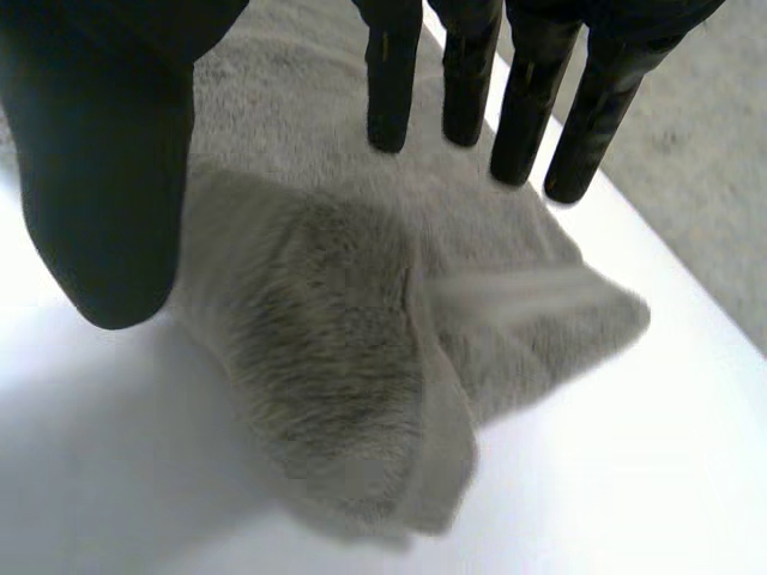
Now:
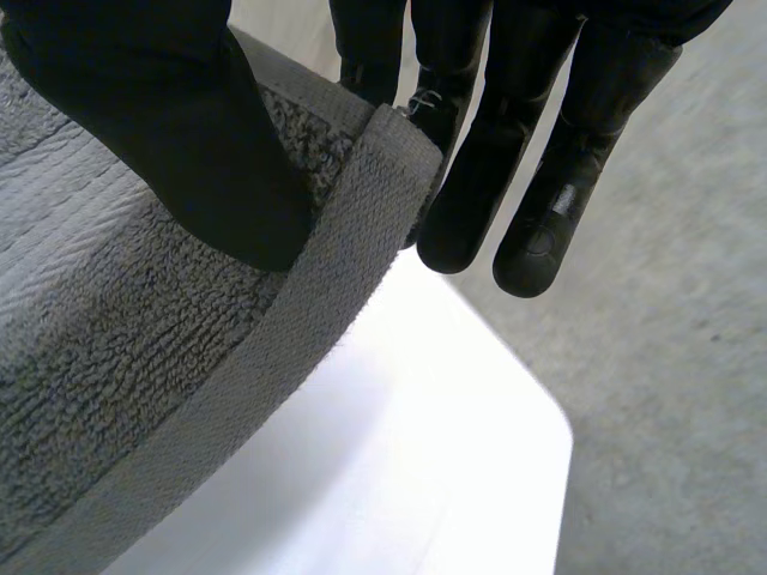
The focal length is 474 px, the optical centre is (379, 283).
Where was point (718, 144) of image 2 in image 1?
out of view
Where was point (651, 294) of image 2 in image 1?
out of view
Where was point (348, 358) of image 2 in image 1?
[637, 377]
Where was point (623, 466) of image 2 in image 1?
out of view
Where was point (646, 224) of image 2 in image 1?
out of view
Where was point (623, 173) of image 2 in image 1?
out of view
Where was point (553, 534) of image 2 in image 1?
out of view
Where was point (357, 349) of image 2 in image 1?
[644, 366]
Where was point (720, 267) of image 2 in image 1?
out of view
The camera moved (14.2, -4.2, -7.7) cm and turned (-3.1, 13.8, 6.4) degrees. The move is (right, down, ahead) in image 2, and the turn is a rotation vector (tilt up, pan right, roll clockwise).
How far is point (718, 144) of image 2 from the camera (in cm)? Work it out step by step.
In image 1: out of view, so can't triangulate
Depth by eye ~ 49.1 cm
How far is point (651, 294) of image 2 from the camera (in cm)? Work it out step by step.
In image 1: out of view, so can't triangulate
Depth by eye ~ 56.4 cm
